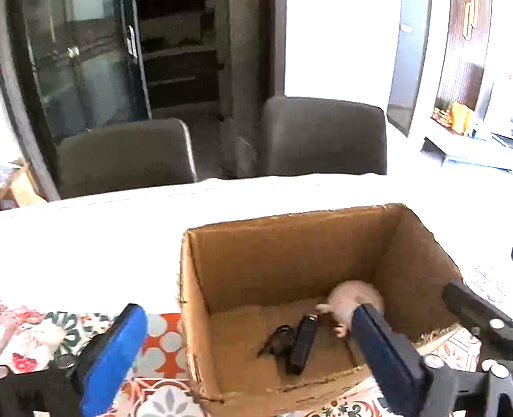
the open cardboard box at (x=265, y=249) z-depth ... 0.262 m.
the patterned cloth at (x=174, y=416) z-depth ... 0.220 m.
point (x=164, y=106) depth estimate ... 2.999 m.
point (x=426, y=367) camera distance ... 0.061 m.
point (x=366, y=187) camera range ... 0.554 m.
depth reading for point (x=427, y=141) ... 2.328 m.
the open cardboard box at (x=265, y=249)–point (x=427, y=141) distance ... 2.821 m.
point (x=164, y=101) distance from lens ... 2.956 m.
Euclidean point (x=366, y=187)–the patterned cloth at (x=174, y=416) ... 0.545 m.
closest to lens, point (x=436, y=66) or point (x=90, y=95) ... Point (x=90, y=95).
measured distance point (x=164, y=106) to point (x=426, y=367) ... 3.424 m.
